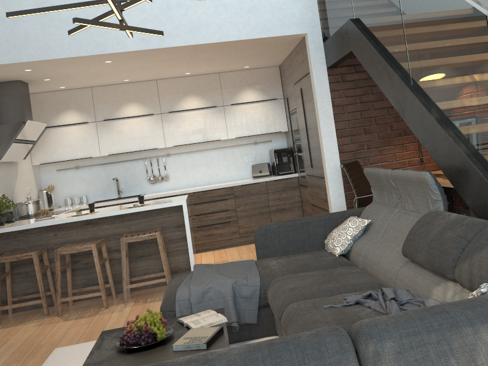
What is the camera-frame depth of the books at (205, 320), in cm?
303.2
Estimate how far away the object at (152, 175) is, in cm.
768.4
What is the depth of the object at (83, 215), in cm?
544.4
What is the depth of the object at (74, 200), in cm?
744.3
